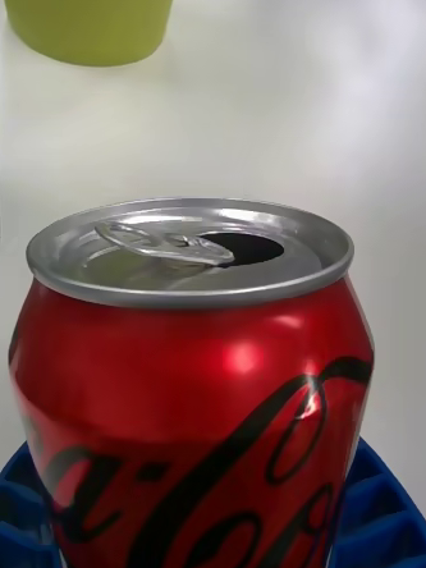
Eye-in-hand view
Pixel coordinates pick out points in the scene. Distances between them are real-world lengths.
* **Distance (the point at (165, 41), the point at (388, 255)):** 32.8 cm.
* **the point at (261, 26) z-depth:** 58.9 cm.
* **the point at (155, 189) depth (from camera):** 41.5 cm.
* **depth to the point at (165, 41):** 53.2 cm.
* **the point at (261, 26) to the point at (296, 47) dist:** 5.2 cm.
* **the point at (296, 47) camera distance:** 57.8 cm.
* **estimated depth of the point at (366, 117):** 53.3 cm.
